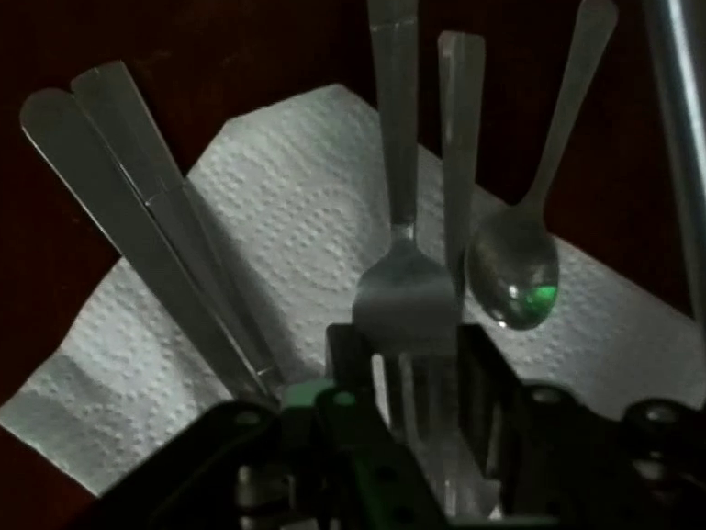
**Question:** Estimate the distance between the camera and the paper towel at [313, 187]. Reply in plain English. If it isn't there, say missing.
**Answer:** It's about 21.0 cm away.

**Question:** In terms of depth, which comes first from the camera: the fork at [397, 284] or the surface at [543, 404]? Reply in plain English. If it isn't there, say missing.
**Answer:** The closer one is the surface at [543, 404].

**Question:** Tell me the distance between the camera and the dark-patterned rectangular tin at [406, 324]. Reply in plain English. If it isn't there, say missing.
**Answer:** missing

